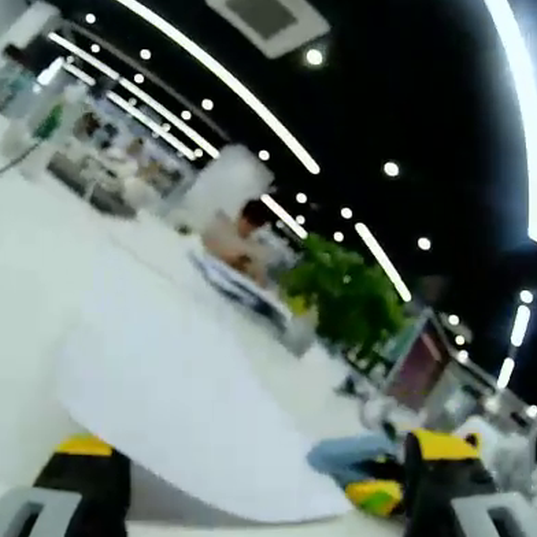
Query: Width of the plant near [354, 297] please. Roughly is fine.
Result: Around 18 cm.
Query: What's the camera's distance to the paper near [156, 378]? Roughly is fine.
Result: Around 20 cm.
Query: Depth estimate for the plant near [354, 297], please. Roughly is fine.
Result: Around 59 cm.
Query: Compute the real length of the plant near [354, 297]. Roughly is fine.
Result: Around 28 cm.
